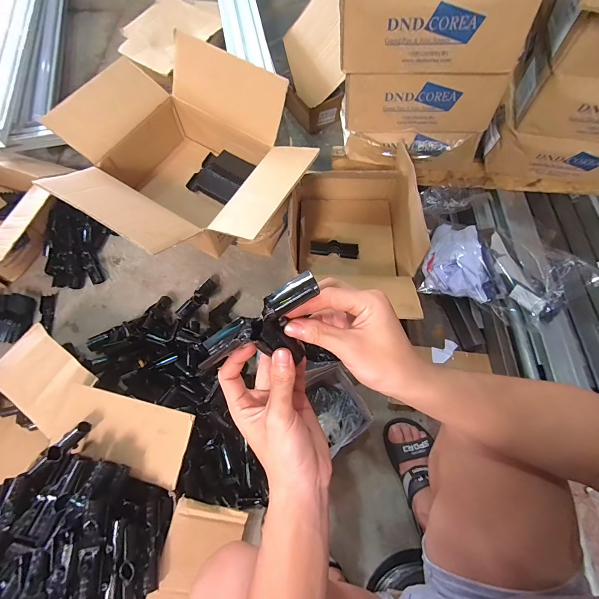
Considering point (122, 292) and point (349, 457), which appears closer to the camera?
point (349, 457)

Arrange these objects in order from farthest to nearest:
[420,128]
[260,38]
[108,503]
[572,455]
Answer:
[260,38]
[420,128]
[108,503]
[572,455]

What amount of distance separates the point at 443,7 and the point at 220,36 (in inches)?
32.32

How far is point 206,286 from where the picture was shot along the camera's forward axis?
0.88 m

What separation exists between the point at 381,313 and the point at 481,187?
2.767 ft

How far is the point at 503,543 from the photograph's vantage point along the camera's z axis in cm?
37.4

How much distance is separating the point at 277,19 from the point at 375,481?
1713mm

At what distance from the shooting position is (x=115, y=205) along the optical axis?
0.63 m

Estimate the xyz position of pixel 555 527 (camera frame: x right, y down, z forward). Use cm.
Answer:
(28.7, 25.6, 35.9)

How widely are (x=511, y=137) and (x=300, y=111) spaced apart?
25.86 inches

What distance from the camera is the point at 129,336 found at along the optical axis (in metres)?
0.79

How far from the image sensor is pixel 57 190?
2.006 ft

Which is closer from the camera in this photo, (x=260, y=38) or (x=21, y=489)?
(x=21, y=489)

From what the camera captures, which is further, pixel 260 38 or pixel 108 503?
pixel 260 38

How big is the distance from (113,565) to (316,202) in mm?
913

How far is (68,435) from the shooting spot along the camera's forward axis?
1.965ft

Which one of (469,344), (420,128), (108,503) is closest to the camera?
(108,503)

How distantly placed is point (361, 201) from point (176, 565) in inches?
36.95

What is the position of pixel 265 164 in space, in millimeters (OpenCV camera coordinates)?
(-78, -309, 730)

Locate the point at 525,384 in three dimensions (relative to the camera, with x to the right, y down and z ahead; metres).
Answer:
(0.215, 0.081, 0.304)

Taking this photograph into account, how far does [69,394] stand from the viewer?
0.64 m

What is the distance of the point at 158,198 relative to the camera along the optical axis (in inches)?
34.91

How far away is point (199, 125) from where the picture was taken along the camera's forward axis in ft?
2.77
